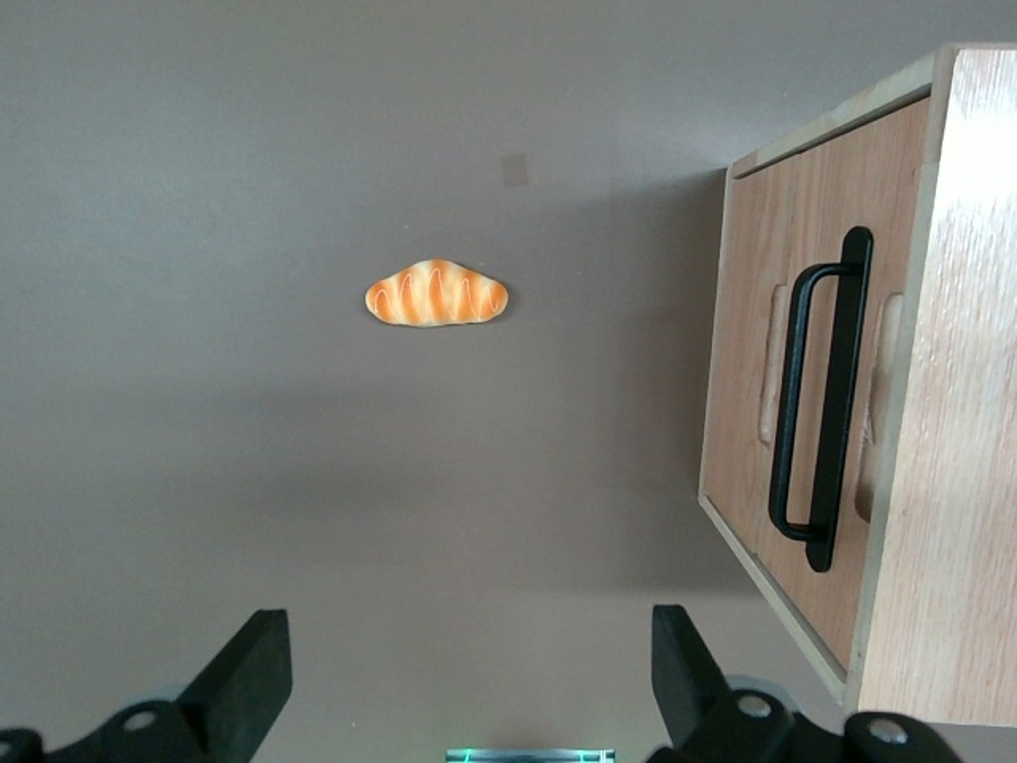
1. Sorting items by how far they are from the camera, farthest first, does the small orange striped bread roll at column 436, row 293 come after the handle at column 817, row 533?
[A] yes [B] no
B
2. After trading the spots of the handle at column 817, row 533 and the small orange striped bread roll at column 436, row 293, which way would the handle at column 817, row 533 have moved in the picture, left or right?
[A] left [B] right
A
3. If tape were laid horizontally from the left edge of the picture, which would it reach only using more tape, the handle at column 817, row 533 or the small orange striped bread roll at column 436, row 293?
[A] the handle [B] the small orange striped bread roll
A
